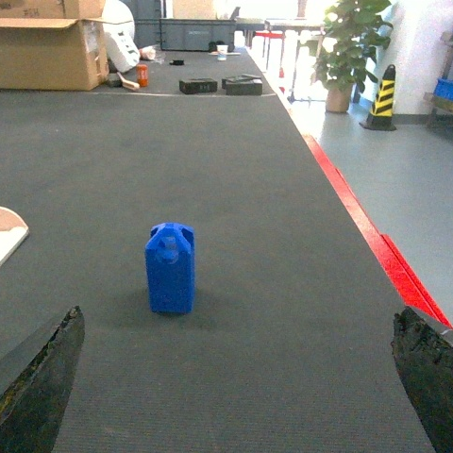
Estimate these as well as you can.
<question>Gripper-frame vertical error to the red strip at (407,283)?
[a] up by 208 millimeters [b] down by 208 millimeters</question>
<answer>[b]</answer>
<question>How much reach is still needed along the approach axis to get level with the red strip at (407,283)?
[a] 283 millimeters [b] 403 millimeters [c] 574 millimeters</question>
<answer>[a]</answer>
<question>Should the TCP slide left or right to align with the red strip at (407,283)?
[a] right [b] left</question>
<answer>[a]</answer>
